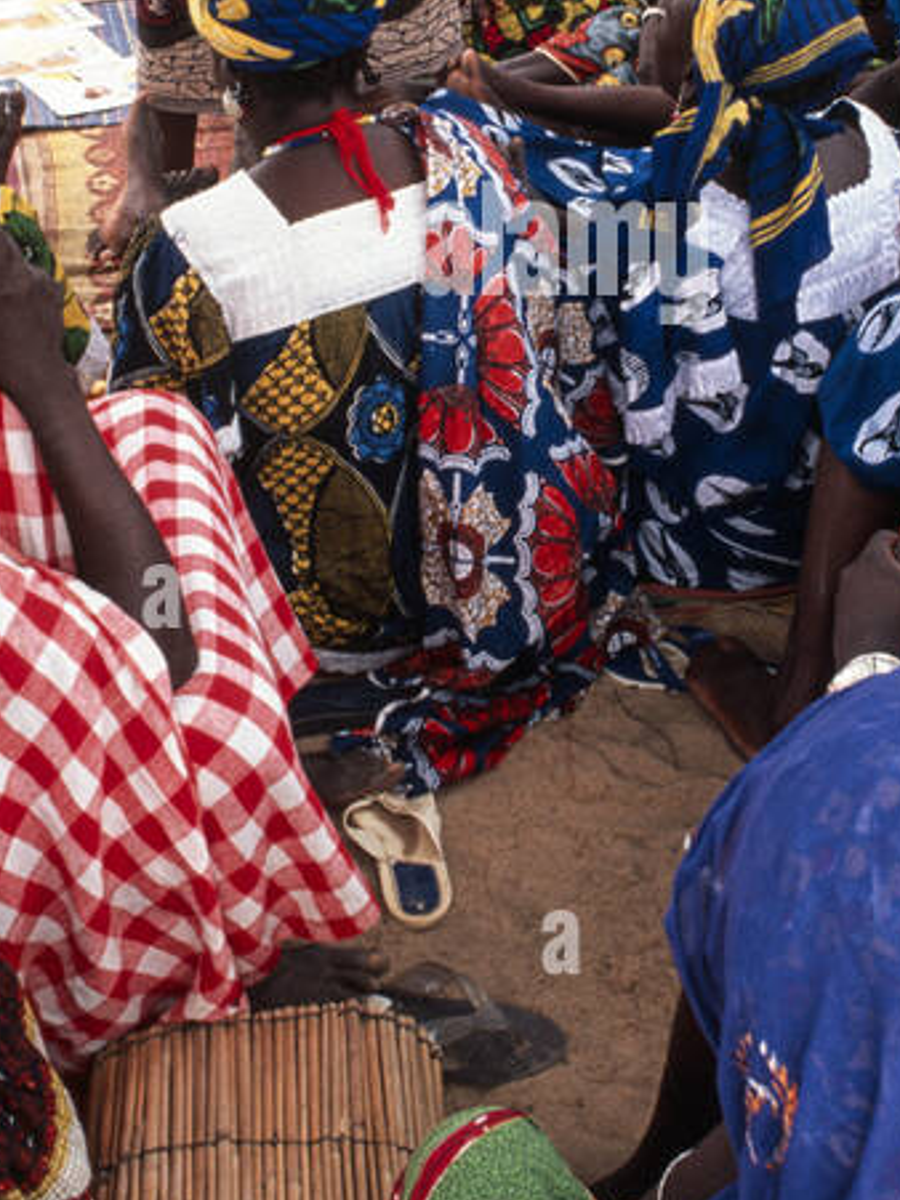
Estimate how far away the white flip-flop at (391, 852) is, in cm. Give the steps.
Opposite edges: (400, 791), (400, 924)
Physical size: about 20.9 cm
Size in the image = 924 - 791 = 133 px
Focal length: about 2200 px
Depth = focal length * physical size / size in the image = 2200 * 20.9 / 133 = 345.7 cm
